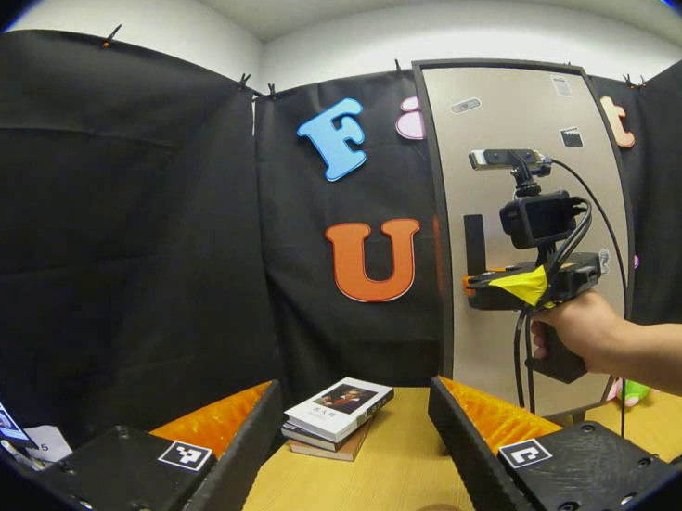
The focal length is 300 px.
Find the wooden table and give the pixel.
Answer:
(346,503)

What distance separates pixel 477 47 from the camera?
1.022 meters

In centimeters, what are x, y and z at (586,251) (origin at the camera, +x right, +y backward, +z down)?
(41.4, -37.6, -0.7)

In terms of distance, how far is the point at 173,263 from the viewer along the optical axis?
741 millimetres

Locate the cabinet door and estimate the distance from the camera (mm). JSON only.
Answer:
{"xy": [482, 187], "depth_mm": 422}

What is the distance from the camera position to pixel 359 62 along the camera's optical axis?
1232 mm

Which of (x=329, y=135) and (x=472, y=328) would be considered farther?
(x=329, y=135)

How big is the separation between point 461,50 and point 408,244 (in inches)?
47.01

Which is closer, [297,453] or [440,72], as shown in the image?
[440,72]

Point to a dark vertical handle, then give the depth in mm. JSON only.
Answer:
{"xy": [475, 243], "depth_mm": 425}

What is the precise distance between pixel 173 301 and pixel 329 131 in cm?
83.6

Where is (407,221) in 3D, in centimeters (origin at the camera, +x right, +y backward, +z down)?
(21.2, -92.0, -12.4)

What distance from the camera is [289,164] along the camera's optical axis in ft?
3.388

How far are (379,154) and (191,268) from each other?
0.736 metres

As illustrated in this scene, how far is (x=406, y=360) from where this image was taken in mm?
904

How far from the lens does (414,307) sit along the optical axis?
904mm

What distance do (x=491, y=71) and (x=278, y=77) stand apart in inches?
56.07

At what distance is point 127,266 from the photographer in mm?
628

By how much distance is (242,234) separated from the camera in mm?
948

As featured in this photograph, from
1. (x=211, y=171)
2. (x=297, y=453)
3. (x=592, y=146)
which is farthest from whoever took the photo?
(x=211, y=171)
